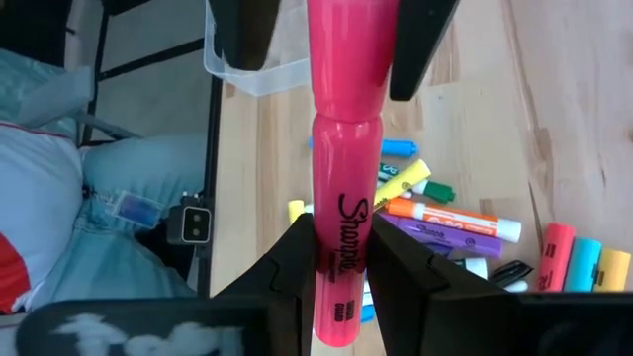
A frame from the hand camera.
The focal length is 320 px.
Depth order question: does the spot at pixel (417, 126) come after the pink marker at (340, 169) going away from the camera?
Yes.
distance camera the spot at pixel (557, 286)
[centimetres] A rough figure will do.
26
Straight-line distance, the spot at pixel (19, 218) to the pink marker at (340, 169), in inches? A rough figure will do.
31
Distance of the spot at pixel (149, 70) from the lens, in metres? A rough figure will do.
1.87
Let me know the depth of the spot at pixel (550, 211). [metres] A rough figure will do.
0.29
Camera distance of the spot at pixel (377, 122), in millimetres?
72
